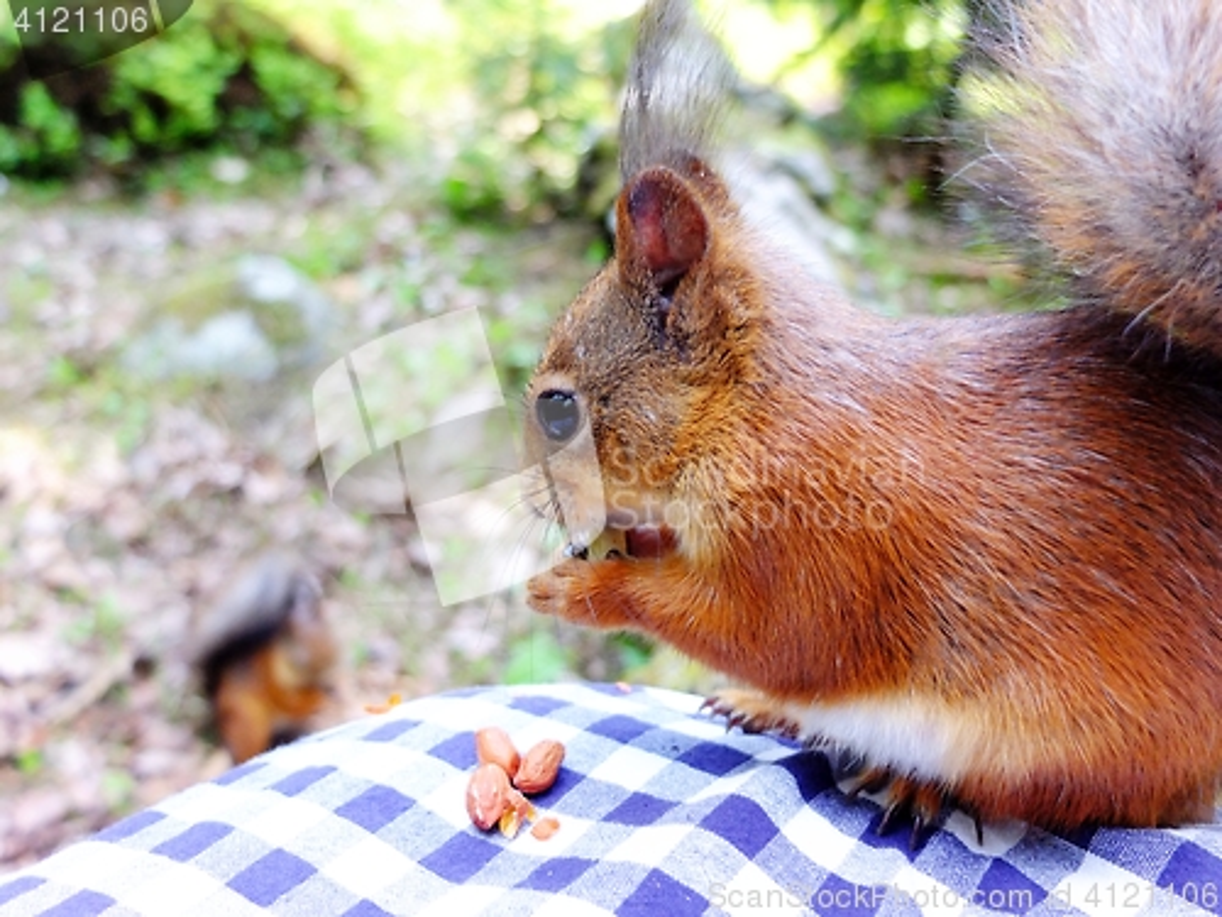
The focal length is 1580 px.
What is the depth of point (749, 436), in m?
0.68
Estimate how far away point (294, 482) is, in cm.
144.2
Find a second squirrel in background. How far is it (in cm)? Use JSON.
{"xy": [265, 656], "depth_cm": 118.1}
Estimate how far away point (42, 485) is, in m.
1.36
